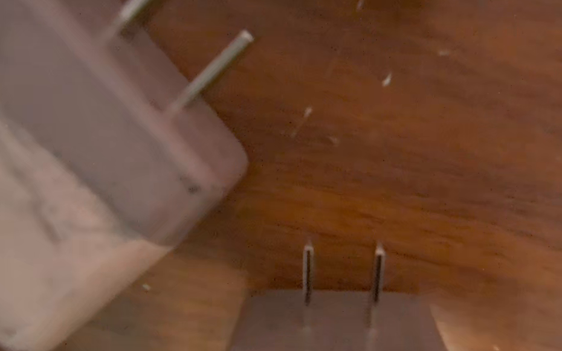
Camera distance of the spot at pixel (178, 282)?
9.0 centimetres from the camera.
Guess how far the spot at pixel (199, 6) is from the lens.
Roughly 7.7 centimetres from the viewpoint.
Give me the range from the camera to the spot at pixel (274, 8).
It's about 7.5 centimetres away.
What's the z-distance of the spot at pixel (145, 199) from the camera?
Its depth is about 6.7 centimetres.
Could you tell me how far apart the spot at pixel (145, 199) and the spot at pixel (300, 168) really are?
Roughly 2.8 centimetres in a straight line.
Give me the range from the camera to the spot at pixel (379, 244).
The depth is 8.2 centimetres.
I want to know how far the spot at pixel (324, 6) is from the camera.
Close to 7.3 centimetres.
